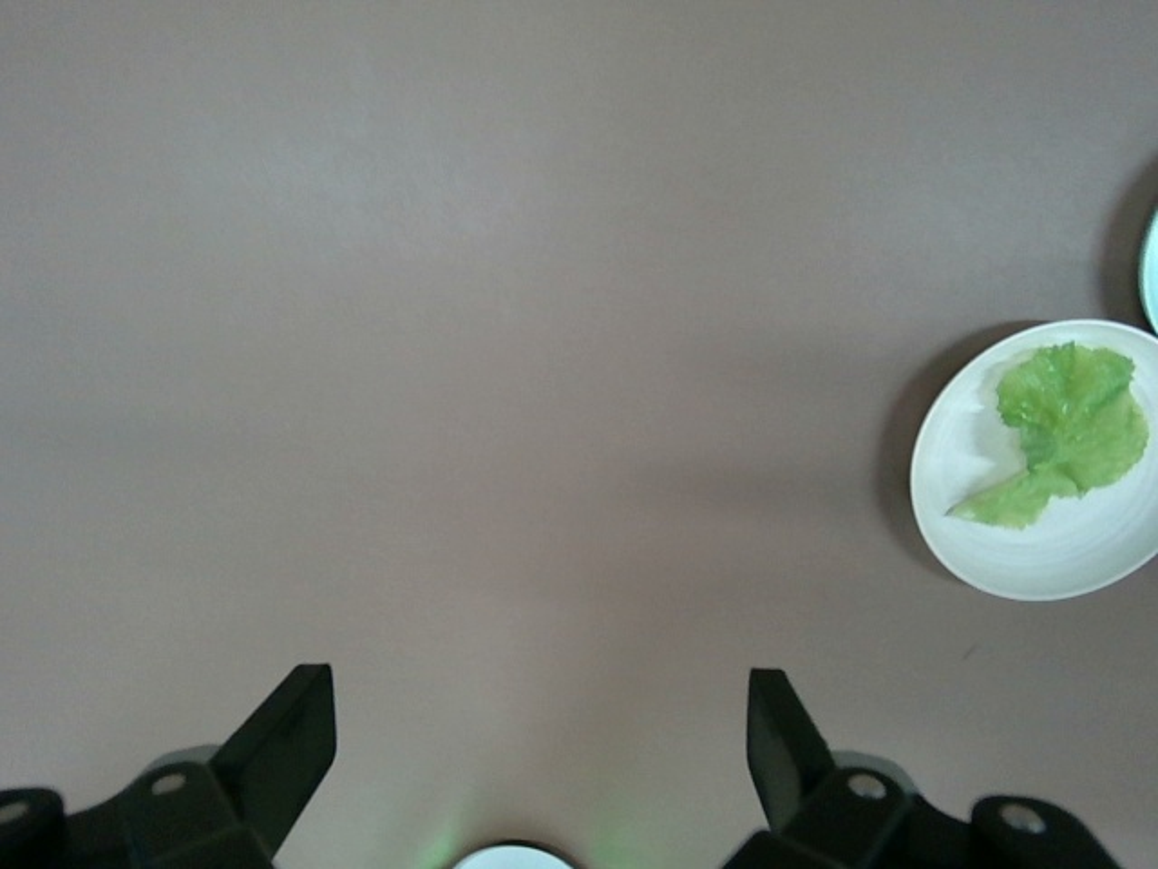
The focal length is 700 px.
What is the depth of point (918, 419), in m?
0.56
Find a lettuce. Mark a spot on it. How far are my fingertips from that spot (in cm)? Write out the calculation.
Where the fingertips would meet: at (540, 707), depth: about 16.4 cm
Lettuce: at (1075, 415), depth: about 53.8 cm
Forward = object depth - fingertip depth = 53.8 - 16.4 = 37.4 cm
Right of the fingertips: about 39.1 cm
Down from the fingertips: about -8.3 cm
Straight-line distance = sqrt(forward^2 + right^2 + down^2) = sqrt(37.4^2 + 39.1^2 + (-8.3)^2) = 54.7 cm
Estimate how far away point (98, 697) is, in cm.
65.4
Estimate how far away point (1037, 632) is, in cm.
60.3
